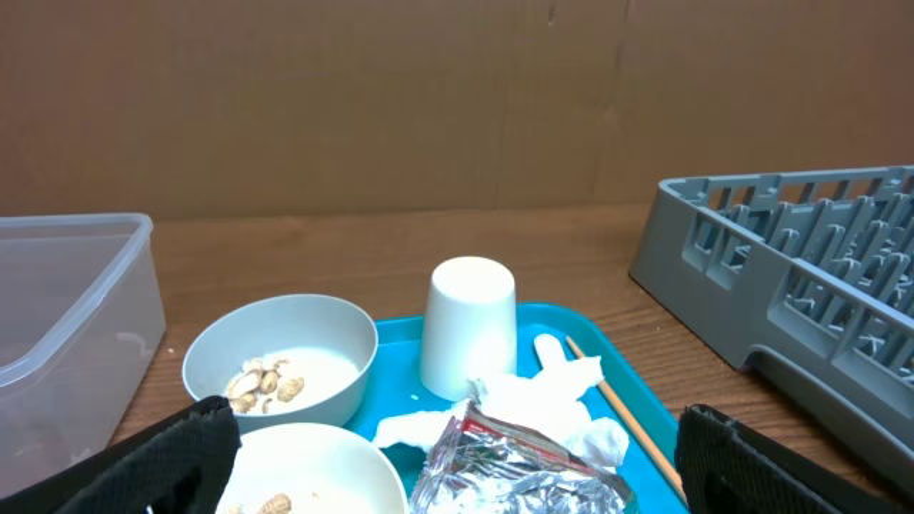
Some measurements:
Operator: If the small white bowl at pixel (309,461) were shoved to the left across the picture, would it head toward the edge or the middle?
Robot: the edge
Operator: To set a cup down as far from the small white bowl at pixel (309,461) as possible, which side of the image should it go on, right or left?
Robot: right
